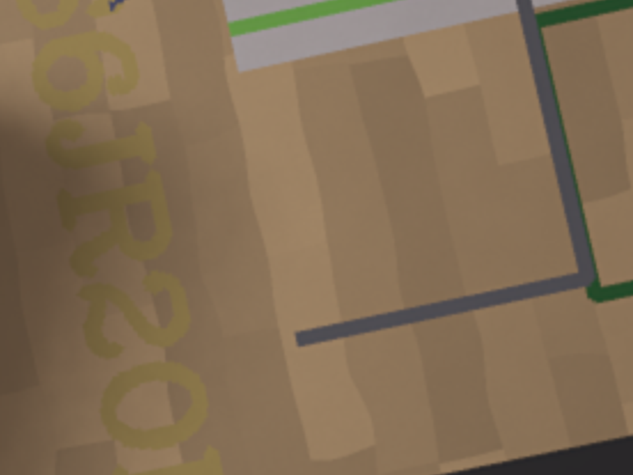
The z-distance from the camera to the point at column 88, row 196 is 22.6cm.
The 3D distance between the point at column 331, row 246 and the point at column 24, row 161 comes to 5.0cm.
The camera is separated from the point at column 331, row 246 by 22.7cm.
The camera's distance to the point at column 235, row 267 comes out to 22.6cm.
